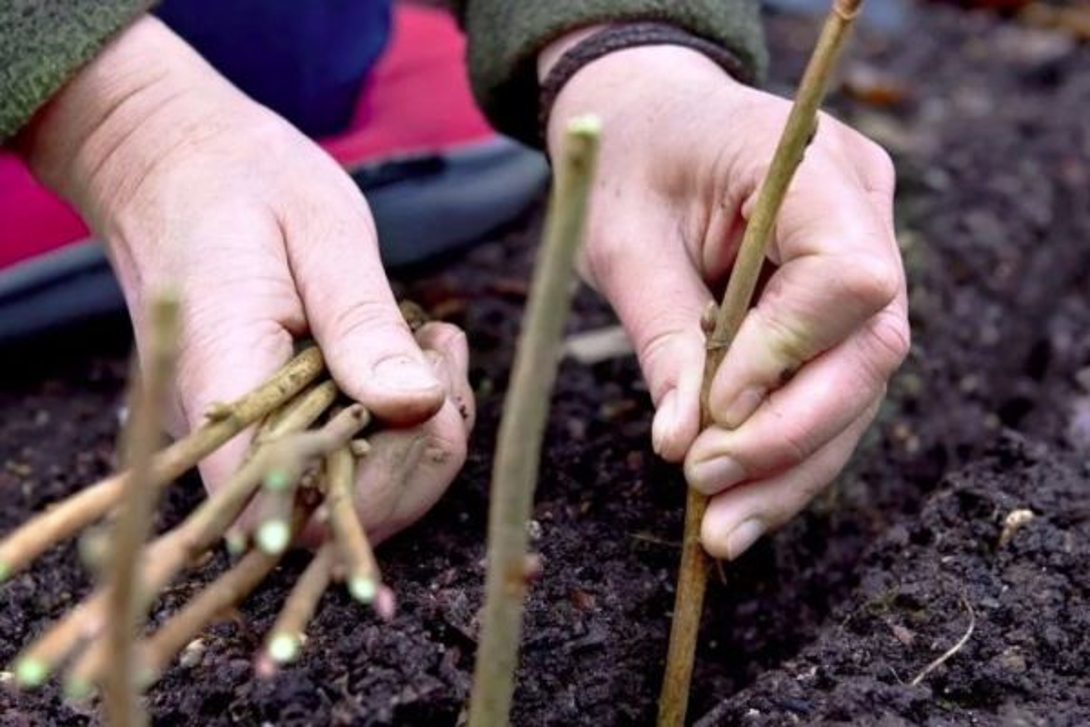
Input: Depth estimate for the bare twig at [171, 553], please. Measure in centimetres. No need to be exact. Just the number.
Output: 65
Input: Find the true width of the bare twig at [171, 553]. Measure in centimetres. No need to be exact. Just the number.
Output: 1
